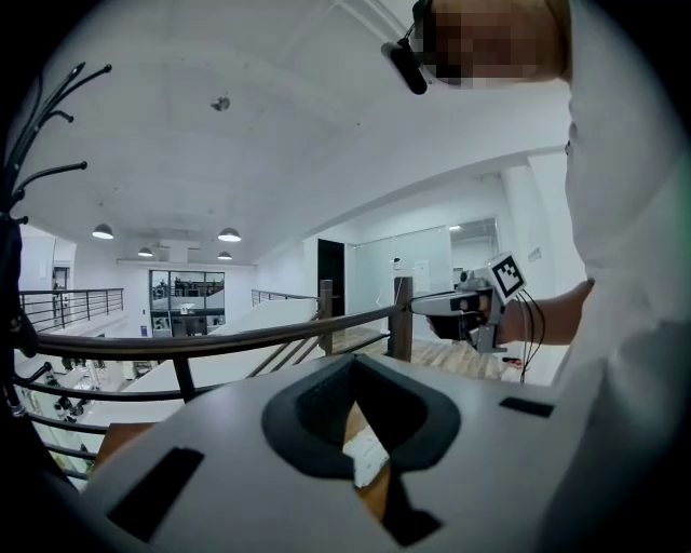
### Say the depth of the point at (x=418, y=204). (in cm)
Approx. 338.8 cm.

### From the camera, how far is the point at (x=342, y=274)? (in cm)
Approx. 465.2 cm.

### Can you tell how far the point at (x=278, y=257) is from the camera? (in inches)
Approx. 186.1 in.

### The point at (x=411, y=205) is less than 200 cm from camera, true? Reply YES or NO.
NO.

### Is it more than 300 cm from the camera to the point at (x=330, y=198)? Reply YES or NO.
NO.

